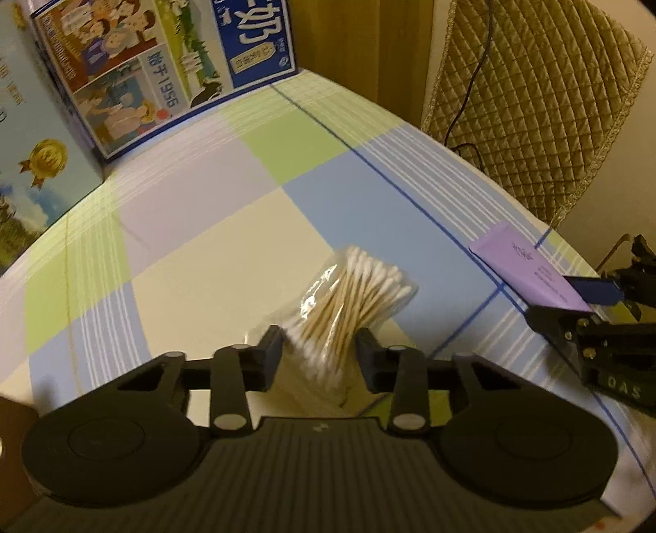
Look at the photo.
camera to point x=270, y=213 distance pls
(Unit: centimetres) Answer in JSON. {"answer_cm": 23.1}
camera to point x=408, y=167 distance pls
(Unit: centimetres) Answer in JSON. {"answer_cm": 25.0}
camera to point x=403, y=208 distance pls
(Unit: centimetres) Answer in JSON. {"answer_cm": 22.5}
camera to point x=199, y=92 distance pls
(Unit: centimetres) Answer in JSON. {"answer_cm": 30.7}
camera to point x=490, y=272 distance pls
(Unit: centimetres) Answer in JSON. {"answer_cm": 19.2}
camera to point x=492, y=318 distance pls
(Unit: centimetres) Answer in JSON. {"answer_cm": 17.4}
